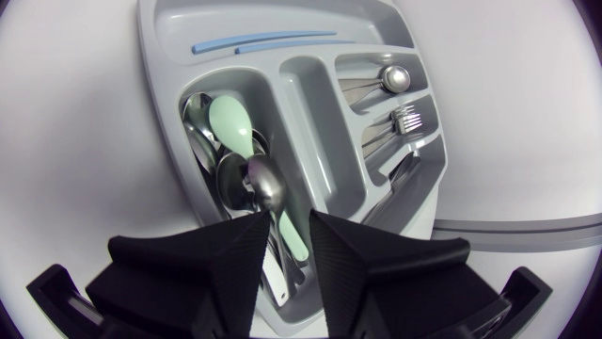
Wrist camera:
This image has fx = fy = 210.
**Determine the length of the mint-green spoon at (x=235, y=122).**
~4.3 cm

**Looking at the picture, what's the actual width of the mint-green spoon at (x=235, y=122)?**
~2.5 cm

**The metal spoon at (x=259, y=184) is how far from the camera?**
~13.2 cm

